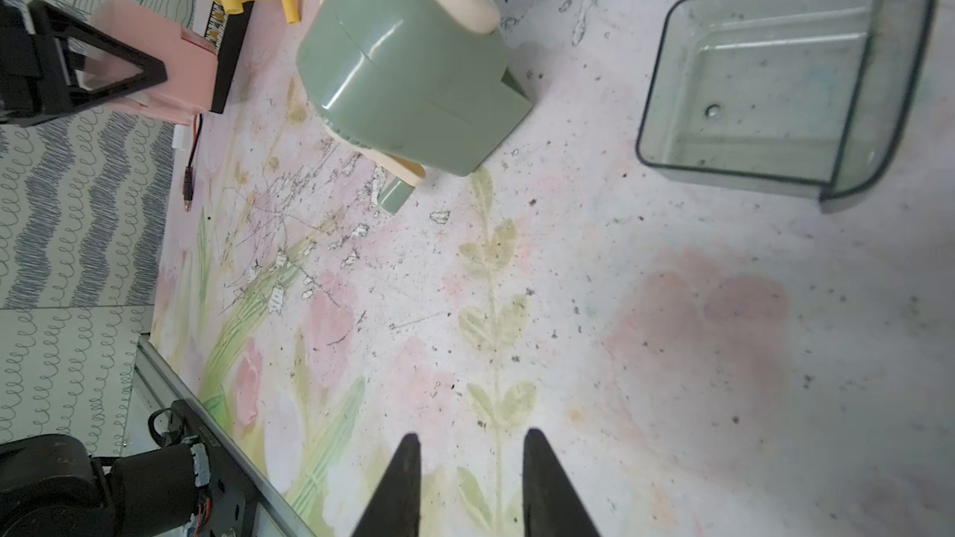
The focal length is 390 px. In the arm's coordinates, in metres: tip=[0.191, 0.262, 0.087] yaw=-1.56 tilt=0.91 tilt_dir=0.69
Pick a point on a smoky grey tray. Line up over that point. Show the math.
Smoky grey tray: pixel (774, 87)
Spot straight below the gripper: (592, 403)
Offset right in the picture: about 0.068 m
Offset up in the picture: about 0.098 m
Picture right, in the arm's axes = (cos(yaw), sin(yaw)) = (cos(-1.56), sin(-1.56)) = (0.011, -1.000)
Picture up, in the arm's axes = (-sin(yaw), cos(yaw)) = (1.000, 0.011)
Move = offset right * picture right + offset up * picture up = 0.068 * (0.011, -1.000) + 0.098 * (1.000, 0.011) = (0.099, -0.067) m
New position = tip + move = (0.191, 0.262) + (0.099, -0.067) = (0.290, 0.195) m
Length of the move = sqrt(0.099^2 + (-0.067)^2) = 0.120 m
Lined up before the move (within 0.02 m)? 0.120 >= 0.02, so no
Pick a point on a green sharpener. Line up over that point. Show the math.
Green sharpener: pixel (409, 69)
Spot straight below the gripper: (592, 403)
Offset right in the picture: about -0.029 m
Offset up in the picture: about 0.108 m
Picture right, in the arm's axes = (cos(yaw), sin(yaw)) = (cos(-1.56), sin(-1.56)) = (0.011, -1.000)
Picture up, in the arm's axes = (-sin(yaw), cos(yaw)) = (1.000, 0.011)
Move = offset right * picture right + offset up * picture up = -0.029 * (0.011, -1.000) + 0.108 * (1.000, 0.011) = (0.108, 0.030) m
New position = tip + move = (0.191, 0.262) + (0.108, 0.030) = (0.299, 0.292) m
Length of the move = sqrt(0.108^2 + 0.030^2) = 0.112 m
Lined up before the move (within 0.02 m)? 0.112 >= 0.02, so no
